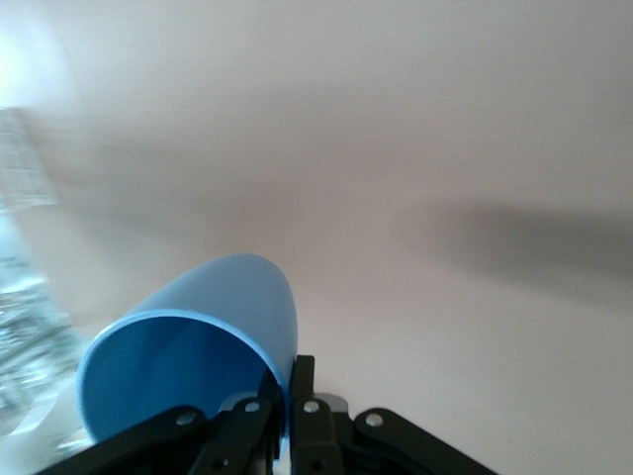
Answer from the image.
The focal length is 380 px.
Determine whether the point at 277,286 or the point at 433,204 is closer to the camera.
point at 277,286

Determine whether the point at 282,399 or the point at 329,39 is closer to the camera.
point at 282,399

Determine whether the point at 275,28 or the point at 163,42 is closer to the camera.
point at 275,28

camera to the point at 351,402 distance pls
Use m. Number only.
0.613

